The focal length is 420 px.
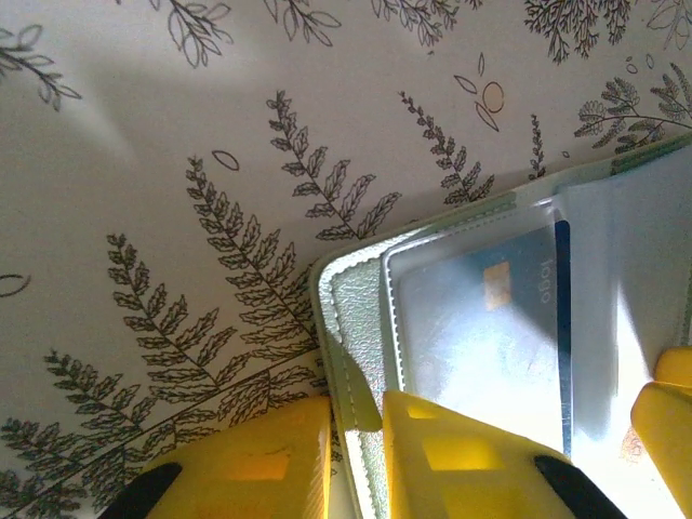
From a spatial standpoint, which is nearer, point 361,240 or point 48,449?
point 48,449

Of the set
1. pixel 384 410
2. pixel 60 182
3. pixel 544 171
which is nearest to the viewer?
pixel 60 182

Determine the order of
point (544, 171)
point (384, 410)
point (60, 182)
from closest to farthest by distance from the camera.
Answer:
point (60, 182) → point (384, 410) → point (544, 171)

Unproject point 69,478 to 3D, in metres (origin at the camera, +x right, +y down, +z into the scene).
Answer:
(-0.048, 0.037, 0.071)

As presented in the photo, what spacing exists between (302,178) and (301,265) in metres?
0.02

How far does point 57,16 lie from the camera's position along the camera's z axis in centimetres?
6.0

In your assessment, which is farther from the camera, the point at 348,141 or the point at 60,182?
the point at 348,141

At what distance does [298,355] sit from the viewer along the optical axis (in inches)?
3.51

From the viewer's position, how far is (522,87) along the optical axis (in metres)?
0.11

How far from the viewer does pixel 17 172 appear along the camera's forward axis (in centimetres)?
6.1

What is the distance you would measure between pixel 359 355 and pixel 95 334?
5.1 cm

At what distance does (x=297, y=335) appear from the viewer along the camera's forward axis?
8.8cm

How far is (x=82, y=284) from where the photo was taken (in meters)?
0.07

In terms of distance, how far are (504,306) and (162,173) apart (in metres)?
0.09

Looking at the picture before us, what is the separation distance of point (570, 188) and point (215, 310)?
0.10m

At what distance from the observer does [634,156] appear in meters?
0.13

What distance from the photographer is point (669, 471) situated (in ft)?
0.37

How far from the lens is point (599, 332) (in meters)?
0.14

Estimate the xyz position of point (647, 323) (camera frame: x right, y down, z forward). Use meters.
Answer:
(0.109, 0.023, 0.153)

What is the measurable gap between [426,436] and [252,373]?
0.118ft

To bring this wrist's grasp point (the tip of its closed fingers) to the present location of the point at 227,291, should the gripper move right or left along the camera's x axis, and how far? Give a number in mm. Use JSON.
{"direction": "left", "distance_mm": 25}

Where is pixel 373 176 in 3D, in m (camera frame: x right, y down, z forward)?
(0.005, -0.018, 0.091)

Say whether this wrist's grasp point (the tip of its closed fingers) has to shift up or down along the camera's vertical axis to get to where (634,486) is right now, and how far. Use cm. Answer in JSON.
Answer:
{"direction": "down", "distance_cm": 6.3}

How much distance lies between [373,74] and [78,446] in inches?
3.47

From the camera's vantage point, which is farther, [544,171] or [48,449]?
[544,171]

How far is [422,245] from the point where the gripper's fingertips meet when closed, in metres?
0.04

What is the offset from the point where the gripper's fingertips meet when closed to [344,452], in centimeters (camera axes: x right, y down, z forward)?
(-0.3, 1.0, 0.4)
